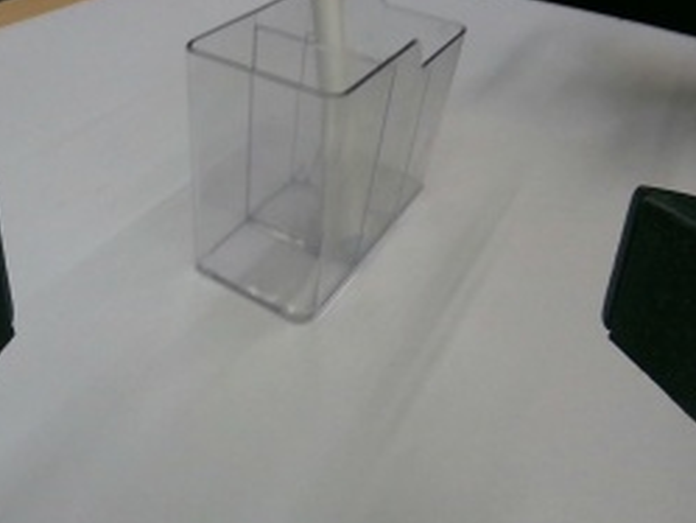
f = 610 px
(1) Determine whether the spot at (342, 219) is located at a distance greater than 0.6 m from the camera. Answer yes or no.
Solution: No.
(2) Depth of the spot at (512, 429) minus depth of the spot at (635, 267)?
Solution: 0.136 m.
(3) Estimate the true distance between the spot at (669, 275) and the spot at (342, 219).
Solution: 0.158 m.
(4) Tell me which of the spot at (507, 85) and the spot at (649, 415) is more distant from the lens.
Solution: The spot at (507, 85).
(5) depth from camera for the spot at (599, 208)
Solution: 0.339 m.
(6) Given 0.2 m, is the spot at (669, 275) nearer the camera than that? Answer yes or no.
Solution: Yes.
